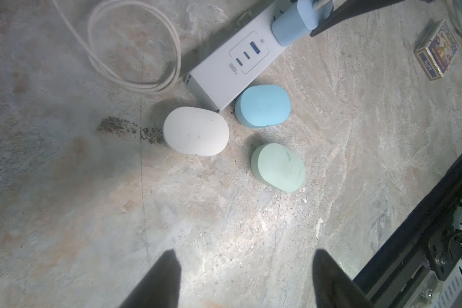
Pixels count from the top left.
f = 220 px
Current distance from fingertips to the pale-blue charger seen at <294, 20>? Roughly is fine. 18 cm, roughly.
